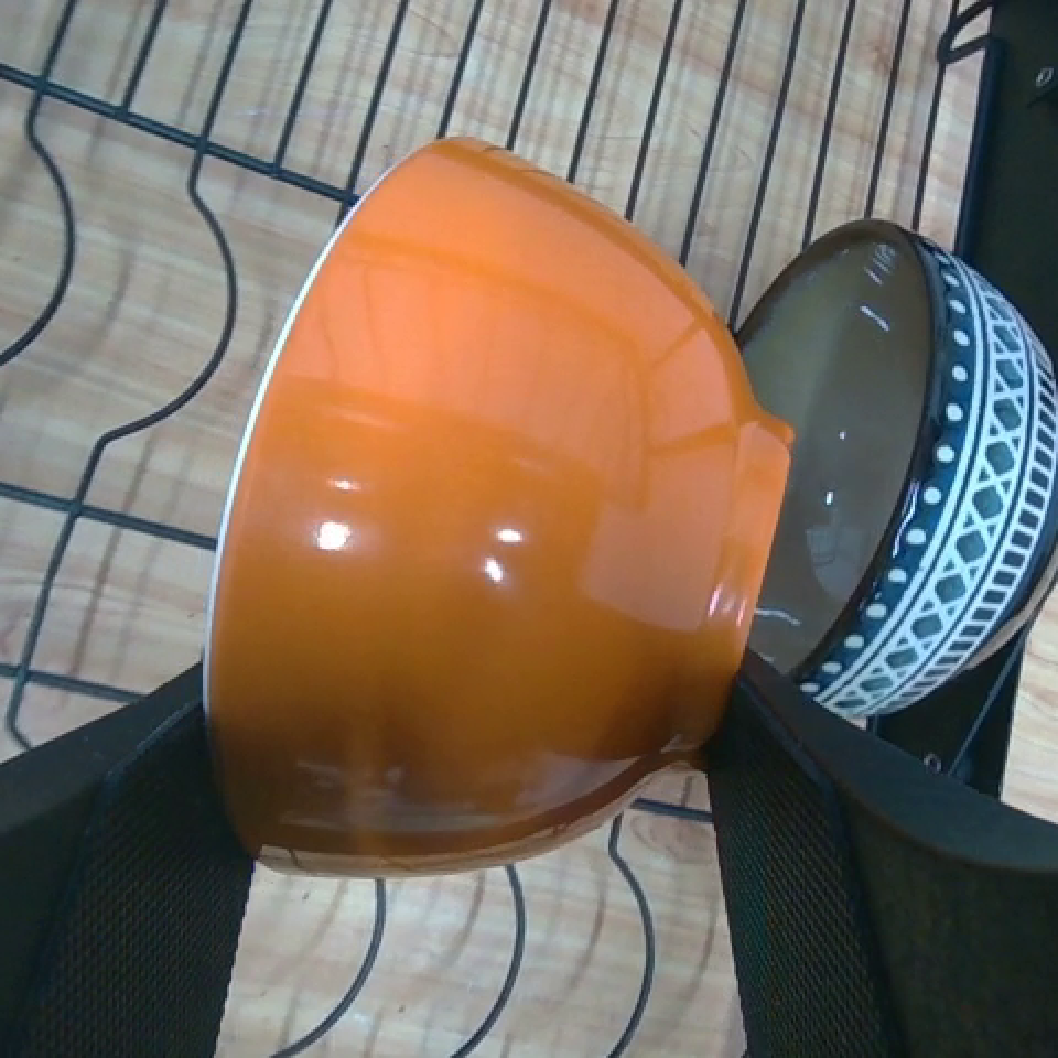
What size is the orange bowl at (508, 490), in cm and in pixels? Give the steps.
Actual span ≈ 8.4 cm
Edges: (409, 870), (581, 198)
Span in the image = √((581 - 409)² + (870 - 198)²) = 694 px
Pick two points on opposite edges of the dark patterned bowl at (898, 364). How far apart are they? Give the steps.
Actual span ≈ 9.2 cm
Edges: (900, 228), (917, 700)
Span in the image = √((917 - 900)² + (700 - 228)²) = 472 px
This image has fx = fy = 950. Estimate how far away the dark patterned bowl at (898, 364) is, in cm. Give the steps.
Depth = focal length · actual span / span in the image = 950 · 9.2 / 472 = 18.5 cm
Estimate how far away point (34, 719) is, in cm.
22.2
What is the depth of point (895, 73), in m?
0.307
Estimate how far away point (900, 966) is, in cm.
6.6
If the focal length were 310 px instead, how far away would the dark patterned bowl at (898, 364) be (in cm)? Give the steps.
Depth = focal length · actual span / span in the image = 310 · 9.2 / 472 = 6.0 cm
